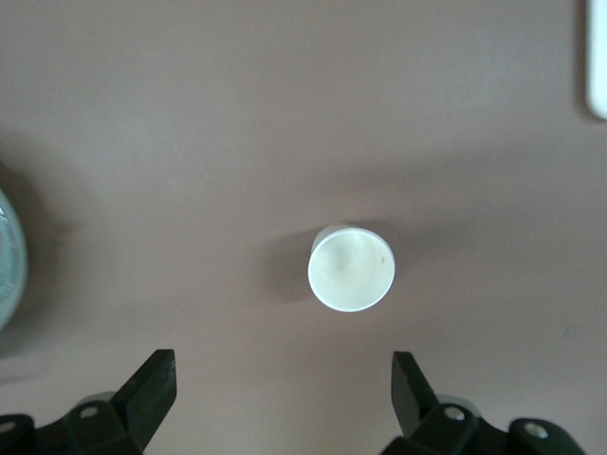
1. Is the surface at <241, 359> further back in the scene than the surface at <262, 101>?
Yes
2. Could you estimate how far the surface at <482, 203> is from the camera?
Around 40.7 centimetres.
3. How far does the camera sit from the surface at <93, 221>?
It's about 38.6 centimetres away.
